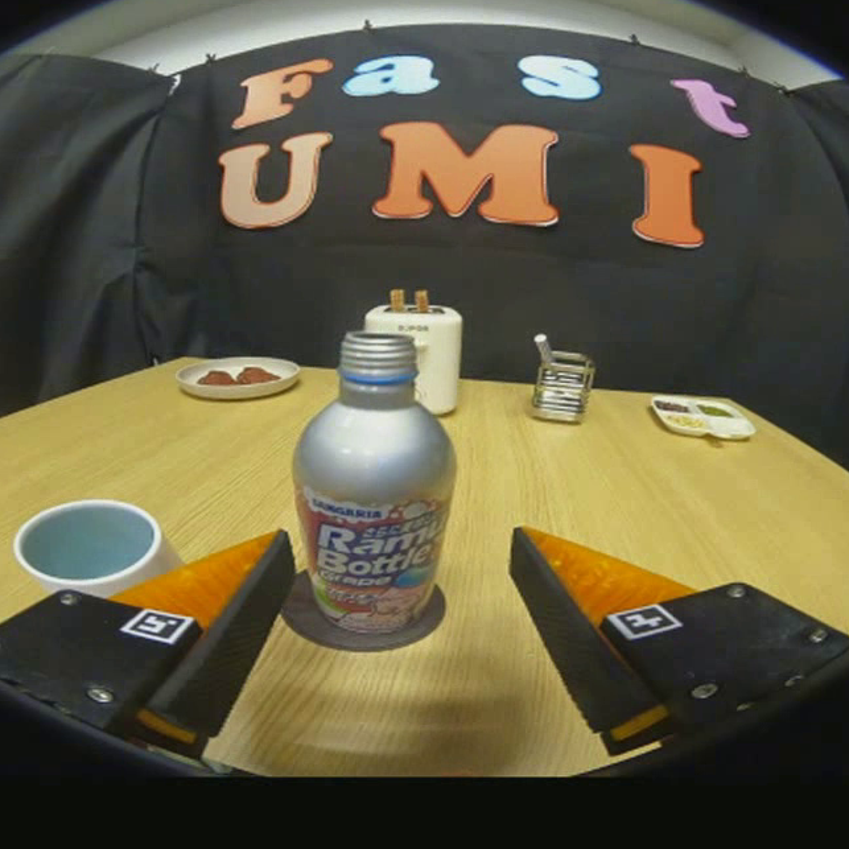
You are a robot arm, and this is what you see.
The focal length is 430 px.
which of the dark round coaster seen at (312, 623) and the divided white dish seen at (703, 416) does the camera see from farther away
The divided white dish.
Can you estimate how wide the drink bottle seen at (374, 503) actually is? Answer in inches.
2.5 in.
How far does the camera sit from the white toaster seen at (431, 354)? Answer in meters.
0.560 m.
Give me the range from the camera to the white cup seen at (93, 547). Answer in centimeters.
15.9 cm.
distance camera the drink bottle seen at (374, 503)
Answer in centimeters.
15.2 cm.
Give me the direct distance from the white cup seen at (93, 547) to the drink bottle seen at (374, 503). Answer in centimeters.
15.2 cm.
